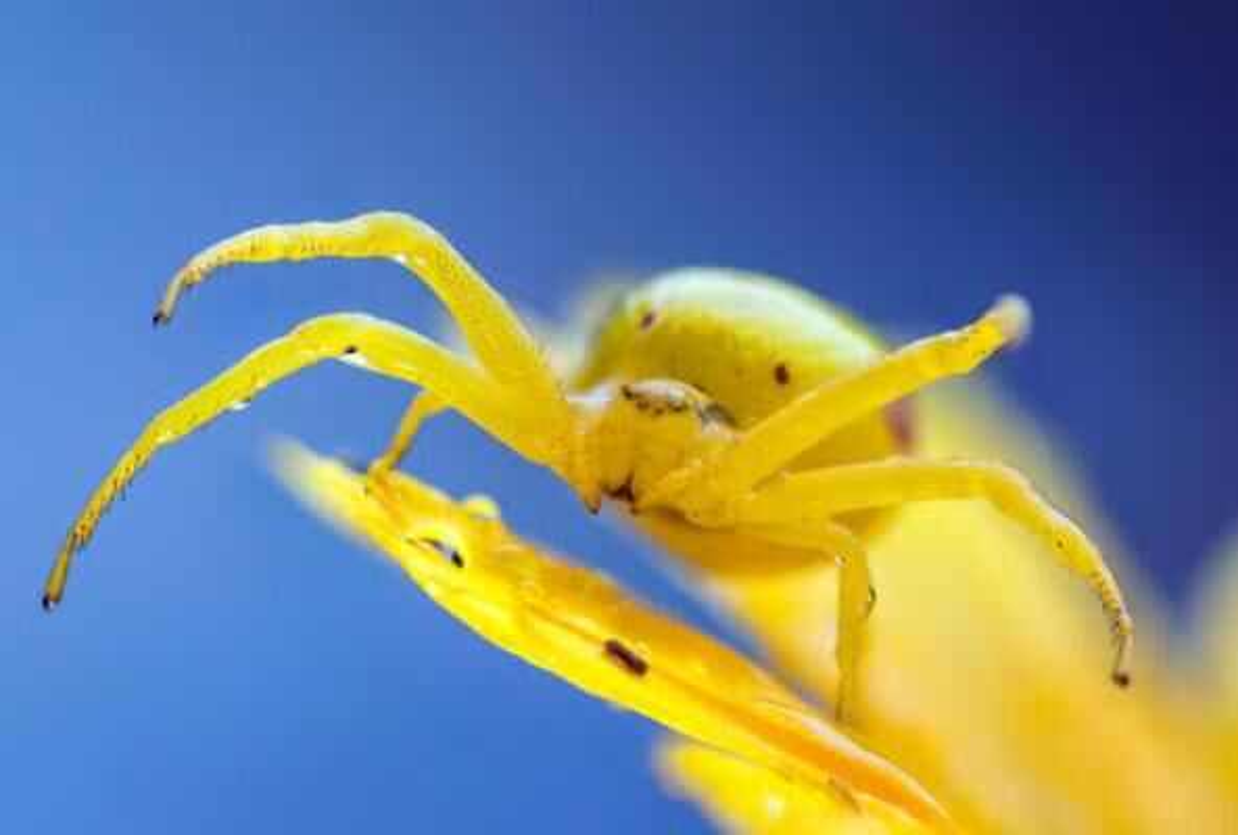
Let me know the depth of the yellow crab spider seen at [654, 414].
7.8 cm
